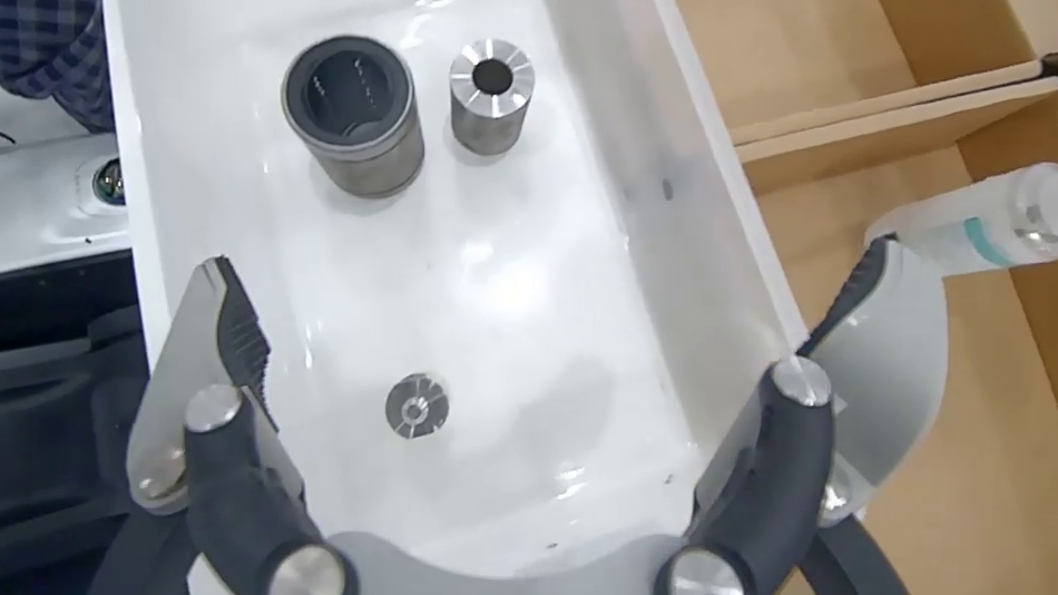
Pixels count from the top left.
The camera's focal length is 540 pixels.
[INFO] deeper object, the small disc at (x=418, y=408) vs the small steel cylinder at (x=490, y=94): The small steel cylinder
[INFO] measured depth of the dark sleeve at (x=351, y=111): 25 centimeters
